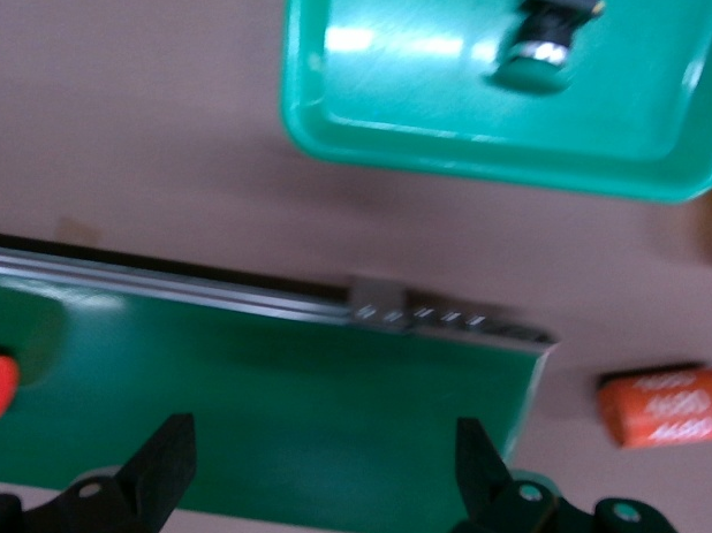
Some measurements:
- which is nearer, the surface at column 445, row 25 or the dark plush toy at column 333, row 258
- I can't spot any dark plush toy.
- Locate an orange cylinder with one point.
- column 665, row 406
